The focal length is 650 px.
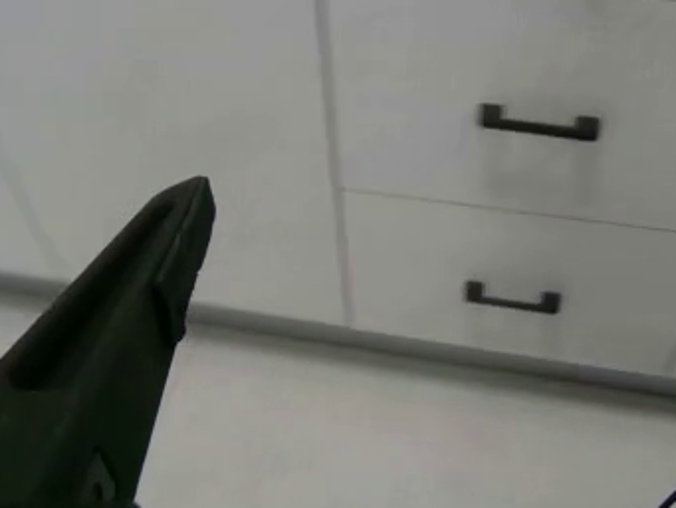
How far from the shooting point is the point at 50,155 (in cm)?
75.4

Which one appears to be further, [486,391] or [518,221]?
[486,391]

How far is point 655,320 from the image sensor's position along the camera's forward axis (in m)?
0.65

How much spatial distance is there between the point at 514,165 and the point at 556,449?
14.96 inches

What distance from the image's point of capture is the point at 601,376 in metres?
0.80

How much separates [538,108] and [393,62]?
12.8 centimetres

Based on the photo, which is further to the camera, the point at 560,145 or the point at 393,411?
the point at 393,411

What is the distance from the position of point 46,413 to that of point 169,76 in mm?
591

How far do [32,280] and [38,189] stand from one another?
0.746 ft

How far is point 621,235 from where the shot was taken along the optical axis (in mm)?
589

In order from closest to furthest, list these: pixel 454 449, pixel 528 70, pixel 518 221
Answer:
pixel 528 70, pixel 518 221, pixel 454 449

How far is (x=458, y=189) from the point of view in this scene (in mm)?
610

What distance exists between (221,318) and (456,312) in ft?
1.16

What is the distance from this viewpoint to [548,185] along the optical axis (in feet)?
1.89

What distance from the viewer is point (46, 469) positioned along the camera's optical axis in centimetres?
7.4

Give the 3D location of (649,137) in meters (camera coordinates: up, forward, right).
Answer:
(0.097, 0.514, 0.260)

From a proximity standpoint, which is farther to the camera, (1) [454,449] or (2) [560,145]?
(1) [454,449]

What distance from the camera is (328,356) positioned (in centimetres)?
88.0

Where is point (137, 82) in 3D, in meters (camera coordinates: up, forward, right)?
(0.164, 0.646, -0.188)

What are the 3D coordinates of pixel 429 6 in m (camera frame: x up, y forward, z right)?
(0.194, 0.502, 0.073)

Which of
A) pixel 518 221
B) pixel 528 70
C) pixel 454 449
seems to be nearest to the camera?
pixel 528 70

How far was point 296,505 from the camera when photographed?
759 mm

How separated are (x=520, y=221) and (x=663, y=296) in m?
0.17
